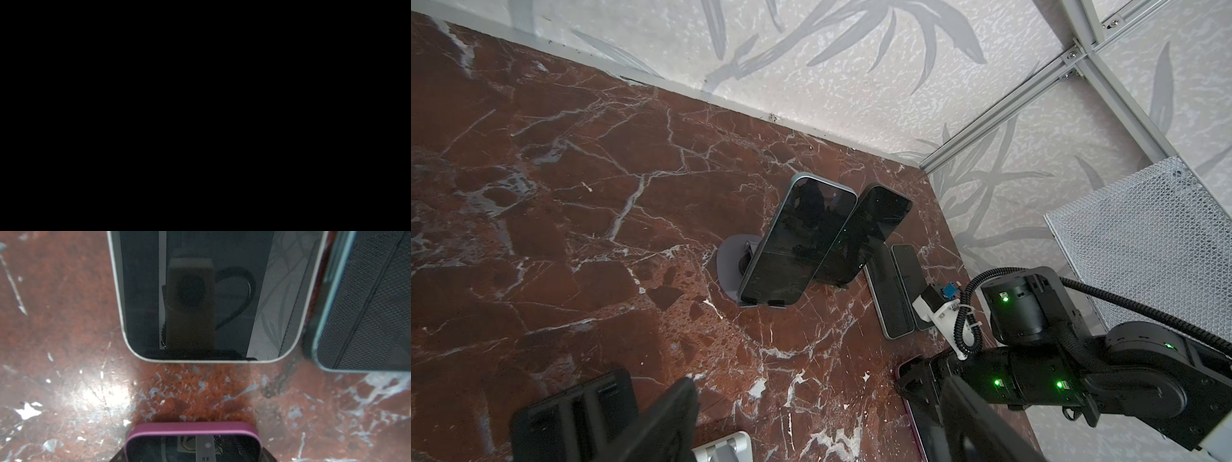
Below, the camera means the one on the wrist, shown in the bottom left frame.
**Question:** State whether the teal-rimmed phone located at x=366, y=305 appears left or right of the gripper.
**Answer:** right

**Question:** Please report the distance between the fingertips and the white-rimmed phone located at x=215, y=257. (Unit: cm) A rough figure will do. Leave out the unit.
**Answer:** 9

